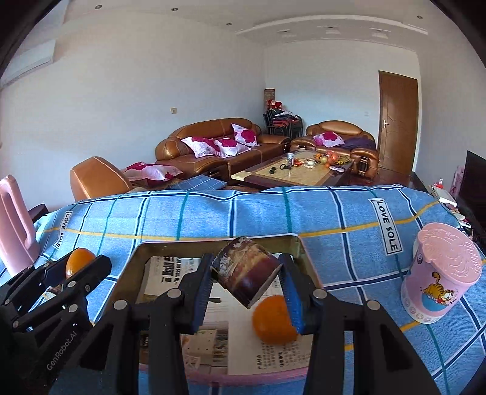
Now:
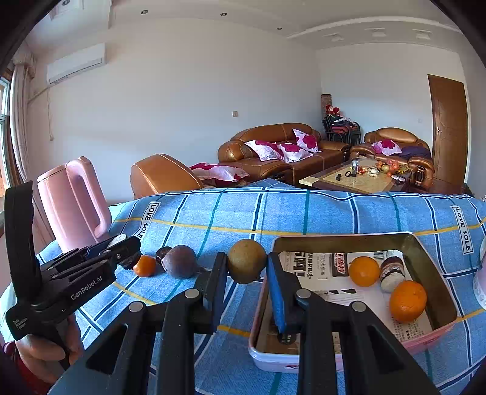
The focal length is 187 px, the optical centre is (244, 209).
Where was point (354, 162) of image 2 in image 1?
[290, 154]
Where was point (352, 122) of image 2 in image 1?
[294, 115]
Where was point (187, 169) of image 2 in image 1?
[118, 171]
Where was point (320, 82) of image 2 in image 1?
[265, 77]
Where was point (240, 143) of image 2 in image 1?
[177, 140]
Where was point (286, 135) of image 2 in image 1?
[225, 130]
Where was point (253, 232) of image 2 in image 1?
[135, 238]
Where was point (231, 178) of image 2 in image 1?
[162, 177]
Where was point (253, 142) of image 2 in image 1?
[189, 138]
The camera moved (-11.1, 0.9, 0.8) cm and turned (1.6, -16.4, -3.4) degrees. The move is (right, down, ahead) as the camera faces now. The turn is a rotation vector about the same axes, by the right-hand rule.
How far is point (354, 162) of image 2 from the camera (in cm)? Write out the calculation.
Match in image 1: (290, 154)
Lens distortion: too large to triangulate
Estimated depth ≈ 142.2 cm
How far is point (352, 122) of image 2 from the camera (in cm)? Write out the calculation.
Match in image 1: (294, 115)
Lens distortion: too large to triangulate
Estimated depth ≈ 311.6 cm
